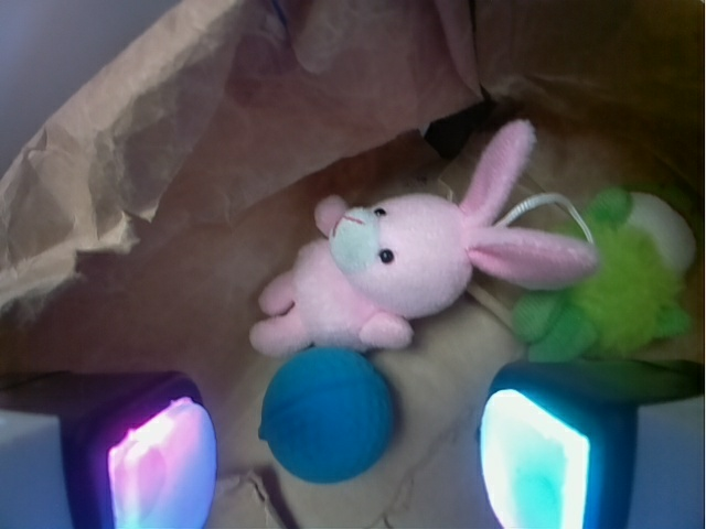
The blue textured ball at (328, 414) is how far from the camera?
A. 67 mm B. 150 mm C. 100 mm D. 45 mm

C

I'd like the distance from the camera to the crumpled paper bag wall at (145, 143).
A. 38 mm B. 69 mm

B

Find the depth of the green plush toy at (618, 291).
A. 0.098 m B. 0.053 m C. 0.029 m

A

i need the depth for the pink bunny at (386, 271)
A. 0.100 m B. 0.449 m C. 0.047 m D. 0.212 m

A

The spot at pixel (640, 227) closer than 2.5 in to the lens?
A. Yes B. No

B

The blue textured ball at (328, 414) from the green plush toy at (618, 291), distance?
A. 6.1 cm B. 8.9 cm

B

